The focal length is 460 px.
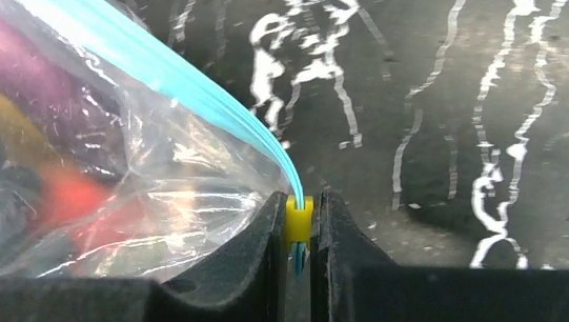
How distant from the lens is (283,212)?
129mm

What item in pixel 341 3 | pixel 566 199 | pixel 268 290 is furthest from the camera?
pixel 341 3

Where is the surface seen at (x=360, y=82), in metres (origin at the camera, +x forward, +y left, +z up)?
(0.239, -0.040, 0.042)

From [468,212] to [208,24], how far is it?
18.1 cm

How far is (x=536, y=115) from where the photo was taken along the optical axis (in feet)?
0.67

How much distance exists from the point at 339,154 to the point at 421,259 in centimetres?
7.1

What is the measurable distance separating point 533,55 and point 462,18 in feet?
0.12

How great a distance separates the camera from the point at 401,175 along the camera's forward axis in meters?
0.23

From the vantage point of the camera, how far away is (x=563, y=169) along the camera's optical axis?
20.2 cm

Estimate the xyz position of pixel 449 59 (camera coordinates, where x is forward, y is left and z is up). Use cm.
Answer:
(21.9, -8.2, 5.0)

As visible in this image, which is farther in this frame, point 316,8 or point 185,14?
point 185,14

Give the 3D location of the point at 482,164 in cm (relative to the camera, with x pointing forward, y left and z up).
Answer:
(21.7, -9.8, -0.2)

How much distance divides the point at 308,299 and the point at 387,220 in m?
0.07

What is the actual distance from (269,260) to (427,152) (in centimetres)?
15.8

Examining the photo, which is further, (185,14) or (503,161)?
(185,14)

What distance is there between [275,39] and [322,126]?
57 millimetres

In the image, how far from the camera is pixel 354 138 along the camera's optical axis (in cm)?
24.3

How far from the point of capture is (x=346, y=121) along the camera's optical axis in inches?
9.61

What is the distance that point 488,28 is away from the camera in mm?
210

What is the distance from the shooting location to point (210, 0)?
27.2 centimetres

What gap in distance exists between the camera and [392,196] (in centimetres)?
23.8

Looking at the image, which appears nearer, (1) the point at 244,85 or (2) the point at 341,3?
(2) the point at 341,3

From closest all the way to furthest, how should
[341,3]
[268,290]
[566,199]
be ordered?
[268,290] < [566,199] < [341,3]
